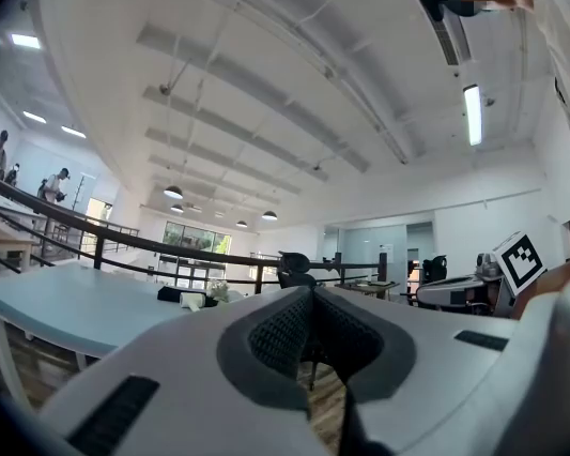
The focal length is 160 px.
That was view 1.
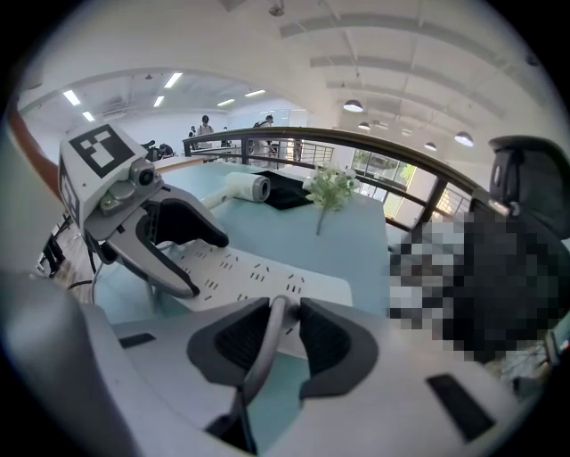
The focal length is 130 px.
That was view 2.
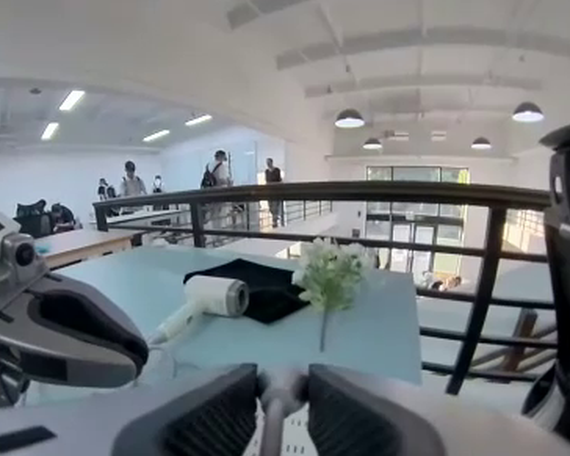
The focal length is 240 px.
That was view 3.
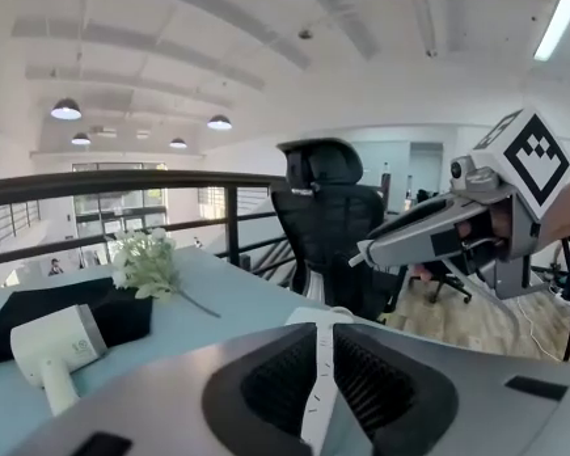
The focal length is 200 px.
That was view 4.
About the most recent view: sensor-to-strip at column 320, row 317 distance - 0.9 feet
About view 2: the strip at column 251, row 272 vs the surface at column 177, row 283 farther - the strip at column 251, row 272
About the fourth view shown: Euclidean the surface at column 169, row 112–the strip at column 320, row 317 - 23.0 feet
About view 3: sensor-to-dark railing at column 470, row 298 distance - 2.4 feet
